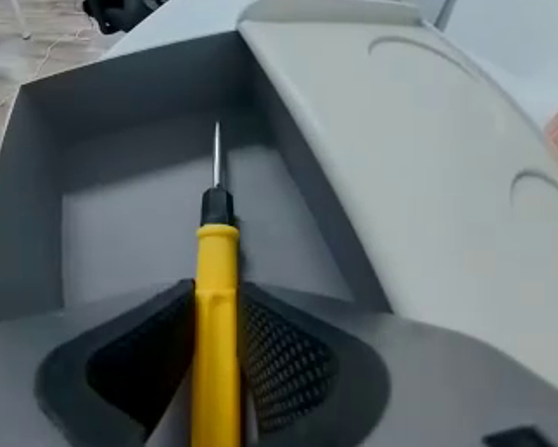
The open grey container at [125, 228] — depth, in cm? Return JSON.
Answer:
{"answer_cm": 12.7}
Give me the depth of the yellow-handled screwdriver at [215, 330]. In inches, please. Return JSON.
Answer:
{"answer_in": 4.2}
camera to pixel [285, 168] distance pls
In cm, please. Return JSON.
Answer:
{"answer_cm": 15.5}
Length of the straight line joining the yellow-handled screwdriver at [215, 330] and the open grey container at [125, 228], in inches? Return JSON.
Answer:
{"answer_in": 2.9}
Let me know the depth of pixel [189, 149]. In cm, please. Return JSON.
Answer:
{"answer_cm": 15.1}
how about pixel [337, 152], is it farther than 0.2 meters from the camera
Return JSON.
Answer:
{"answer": false}
